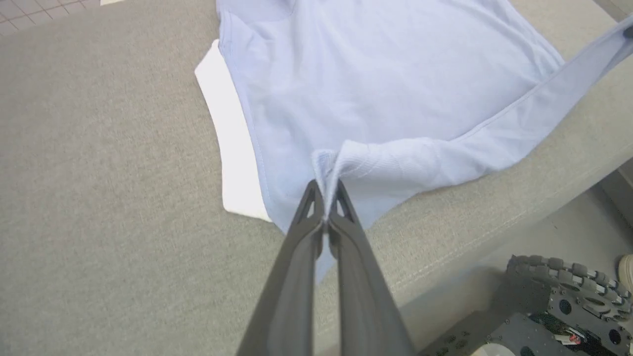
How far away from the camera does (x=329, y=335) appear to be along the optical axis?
208 millimetres

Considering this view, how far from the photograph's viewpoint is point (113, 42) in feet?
0.92

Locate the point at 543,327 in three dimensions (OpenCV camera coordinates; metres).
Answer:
(0.397, 0.276, 0.389)

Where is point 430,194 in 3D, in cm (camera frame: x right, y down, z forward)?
(11.9, 2.6, 24.6)

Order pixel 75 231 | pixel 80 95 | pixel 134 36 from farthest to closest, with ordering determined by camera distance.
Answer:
1. pixel 134 36
2. pixel 80 95
3. pixel 75 231

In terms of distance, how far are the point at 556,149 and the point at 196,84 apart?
0.43 m

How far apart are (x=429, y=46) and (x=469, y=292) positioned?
530 mm

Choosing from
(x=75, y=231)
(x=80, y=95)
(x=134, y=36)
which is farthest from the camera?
(x=134, y=36)

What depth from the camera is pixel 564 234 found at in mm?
593

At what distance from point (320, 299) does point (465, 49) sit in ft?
1.14

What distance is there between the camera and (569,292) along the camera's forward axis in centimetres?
38.0

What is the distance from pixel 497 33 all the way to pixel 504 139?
0.18 metres

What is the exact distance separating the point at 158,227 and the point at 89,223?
0.06m

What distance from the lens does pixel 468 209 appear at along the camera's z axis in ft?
0.83

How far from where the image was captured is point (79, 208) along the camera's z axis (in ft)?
0.69

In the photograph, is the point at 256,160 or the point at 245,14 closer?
the point at 256,160

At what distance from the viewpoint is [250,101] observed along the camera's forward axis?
253 mm

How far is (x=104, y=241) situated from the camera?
0.20 metres

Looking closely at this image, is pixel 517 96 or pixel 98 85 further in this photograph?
pixel 517 96

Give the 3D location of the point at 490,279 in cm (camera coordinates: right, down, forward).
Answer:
(40.7, 25.6, 54.2)

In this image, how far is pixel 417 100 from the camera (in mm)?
273

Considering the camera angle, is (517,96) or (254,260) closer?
(254,260)

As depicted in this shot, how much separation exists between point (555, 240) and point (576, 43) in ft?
1.62
